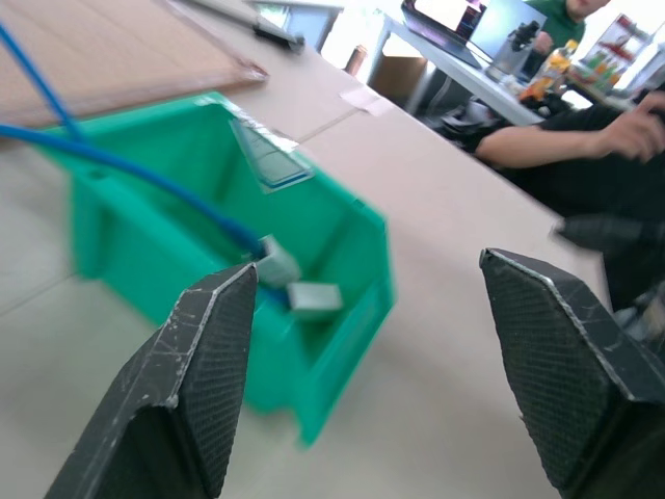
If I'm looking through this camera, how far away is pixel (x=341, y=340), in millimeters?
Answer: 204 millimeters
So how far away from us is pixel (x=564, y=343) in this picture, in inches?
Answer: 2.7 inches
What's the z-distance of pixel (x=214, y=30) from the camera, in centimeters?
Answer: 55.5 centimeters
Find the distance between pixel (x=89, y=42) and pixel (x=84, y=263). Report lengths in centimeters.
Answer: 27.6 centimeters
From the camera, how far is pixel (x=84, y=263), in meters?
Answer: 0.220 meters
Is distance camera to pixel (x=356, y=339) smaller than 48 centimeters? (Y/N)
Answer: Y
